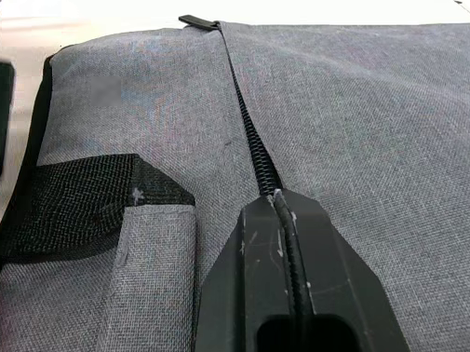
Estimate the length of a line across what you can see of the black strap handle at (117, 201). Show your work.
Real size ≈ 5.0 cm
Endpoints: (7, 221), (185, 190)
Apparent size = √((185 - 7)² + (221 - 190)²) = 181 px
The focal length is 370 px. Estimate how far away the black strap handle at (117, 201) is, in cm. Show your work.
Depth = focal length · real size / apparent size = 370 · 5.0 / 181 = 10.2 cm
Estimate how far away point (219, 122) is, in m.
0.120
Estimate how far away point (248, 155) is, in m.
0.108
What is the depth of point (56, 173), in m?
0.107
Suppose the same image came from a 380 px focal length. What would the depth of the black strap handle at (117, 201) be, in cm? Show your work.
Depth = focal length · real size / apparent size = 380 · 5.0 / 181 = 10.5 cm
